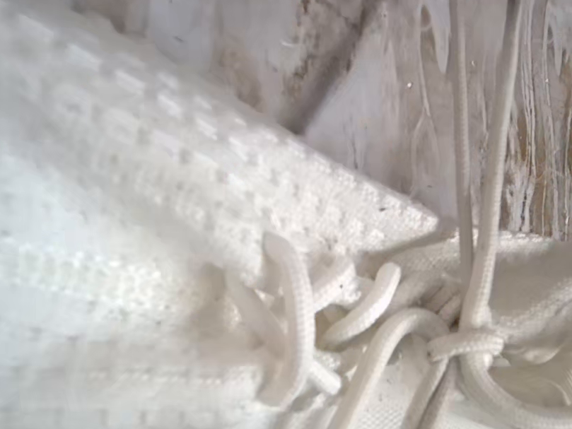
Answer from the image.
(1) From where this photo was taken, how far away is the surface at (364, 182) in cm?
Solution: approx. 10.5 centimetres
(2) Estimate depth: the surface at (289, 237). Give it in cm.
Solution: approx. 9.5 centimetres
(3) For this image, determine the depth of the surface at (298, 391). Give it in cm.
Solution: approx. 8.8 centimetres
